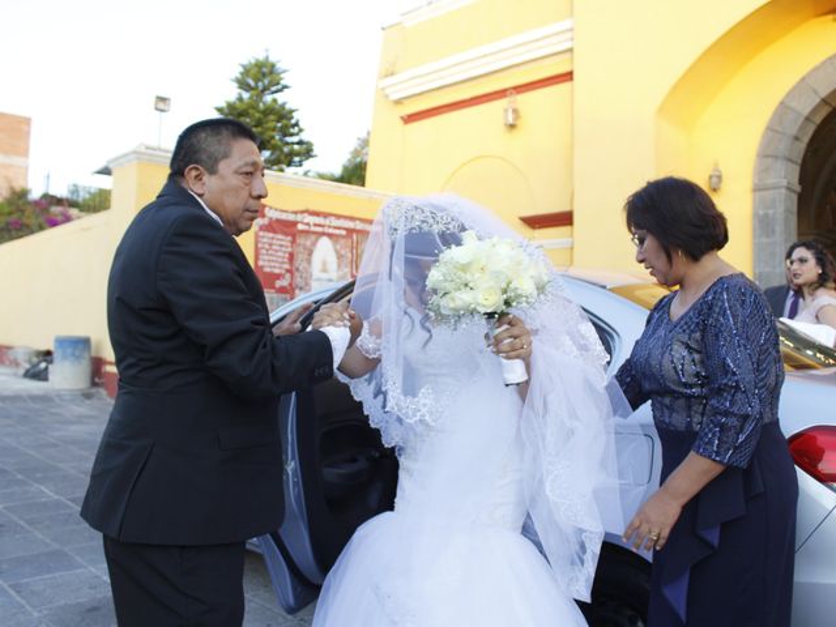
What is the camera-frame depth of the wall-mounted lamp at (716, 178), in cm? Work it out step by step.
Opposite edges: (715, 164), (715, 192)
Real span parallel to the image plane ~ 33.2 cm
Span in pixels = 192 - 164 = 28 px
Focal length ~ 750 px
Depth = focal length * real span / span in pixels = 750 * 33.2 / 28 = 889.3 cm
